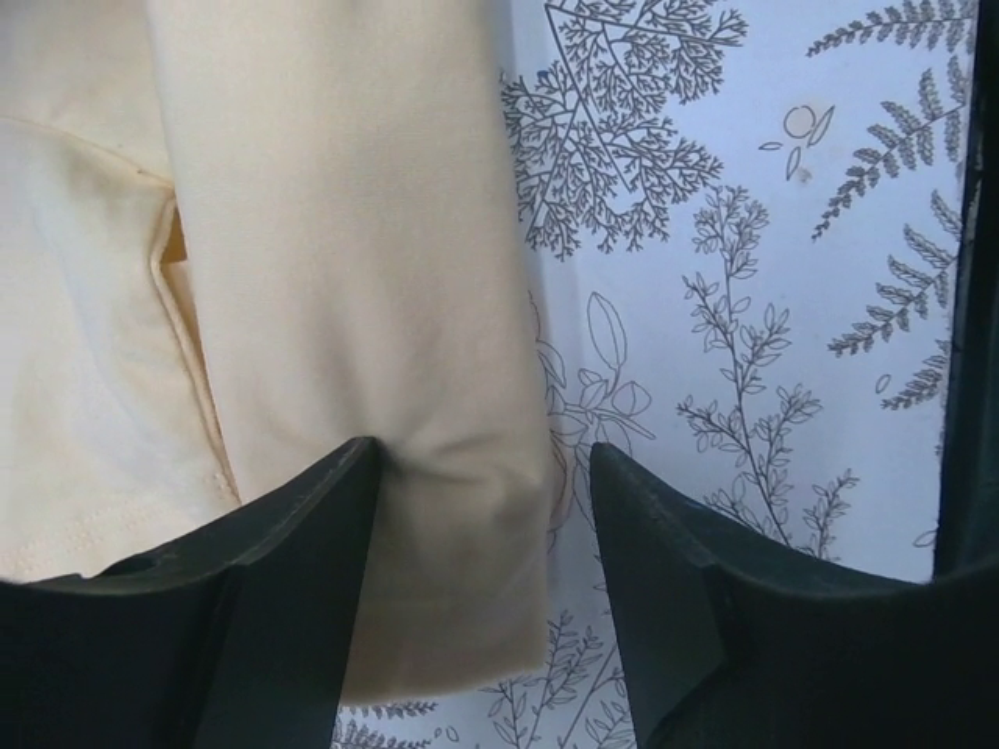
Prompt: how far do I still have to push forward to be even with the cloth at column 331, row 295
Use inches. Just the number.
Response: 1.0

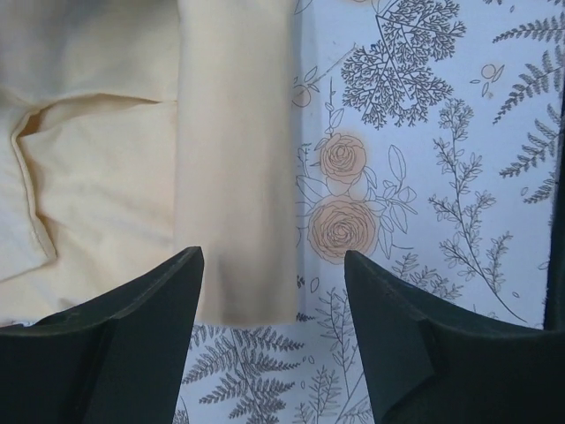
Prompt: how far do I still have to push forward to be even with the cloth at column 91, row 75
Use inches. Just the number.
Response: 4.2

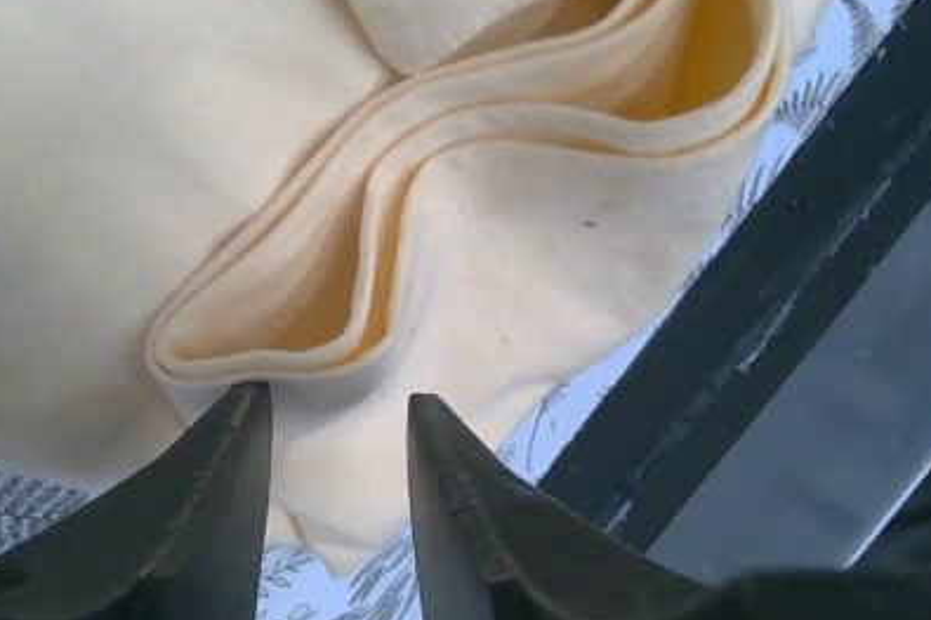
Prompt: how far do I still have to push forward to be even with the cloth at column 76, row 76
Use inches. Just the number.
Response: 0.7

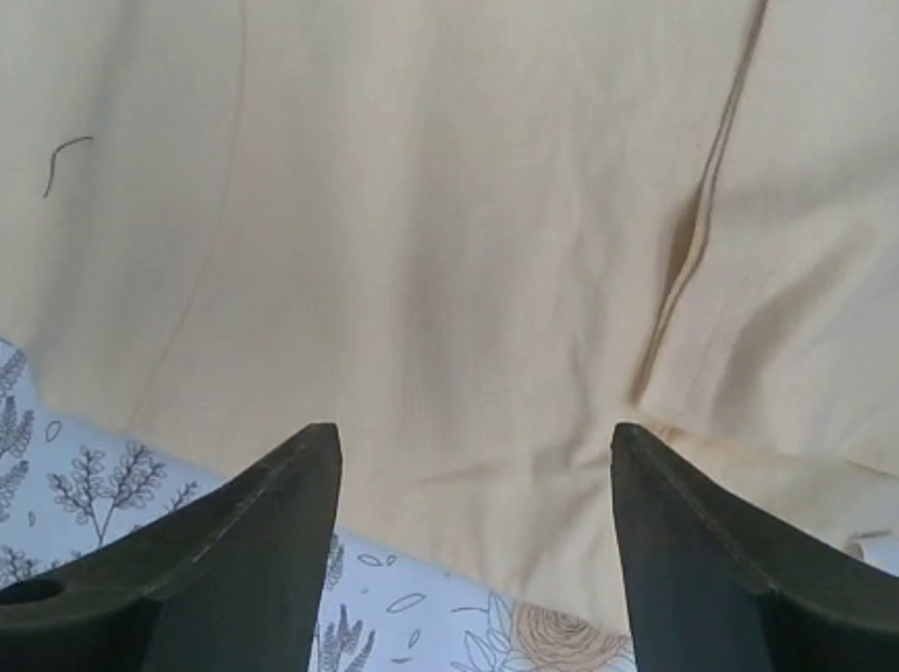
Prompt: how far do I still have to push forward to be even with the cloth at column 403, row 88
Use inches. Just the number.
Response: 4.8

